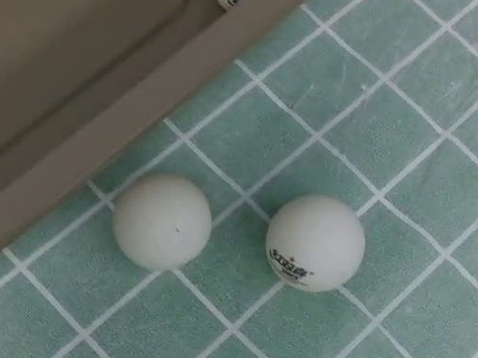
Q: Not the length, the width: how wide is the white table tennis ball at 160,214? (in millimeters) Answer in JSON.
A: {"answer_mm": 38}
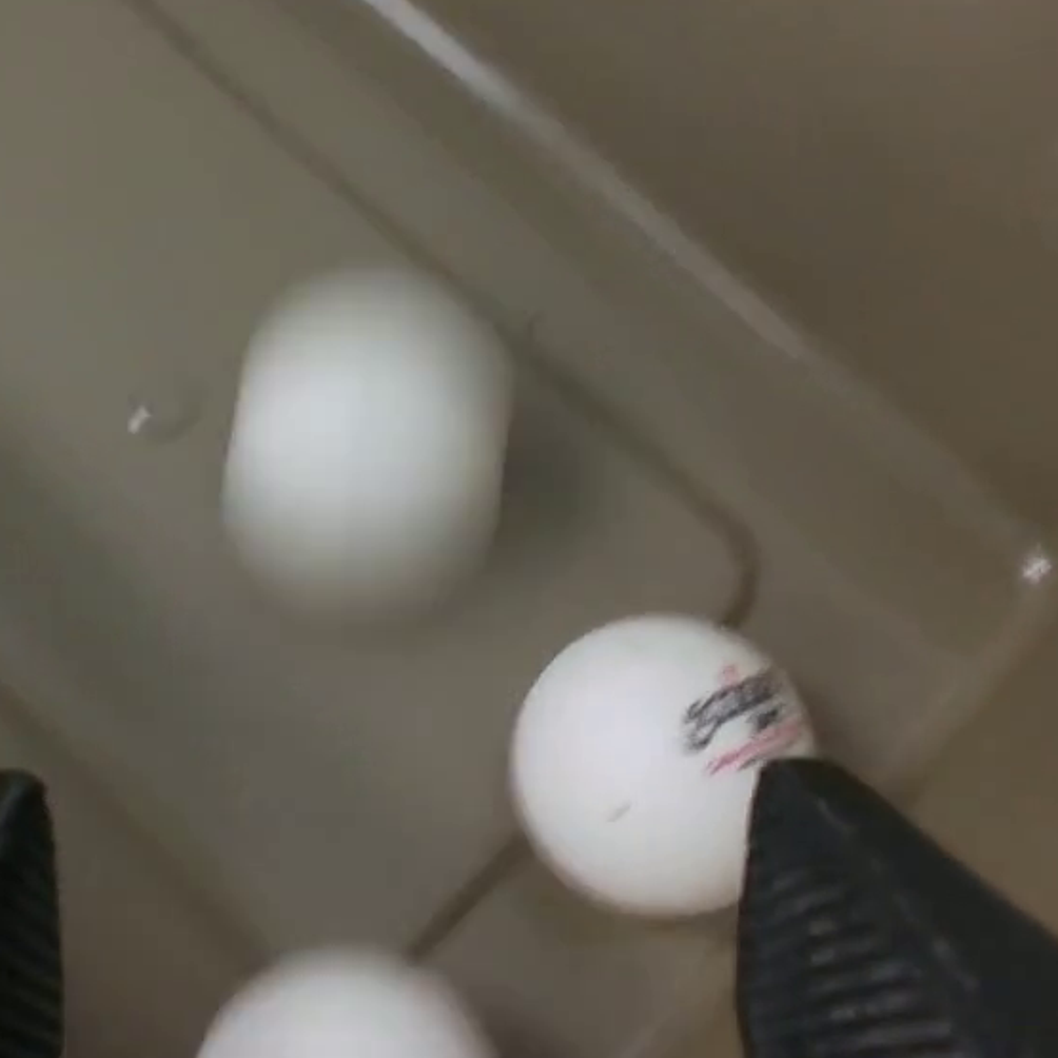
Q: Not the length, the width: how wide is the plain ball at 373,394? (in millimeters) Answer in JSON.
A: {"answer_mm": 39}
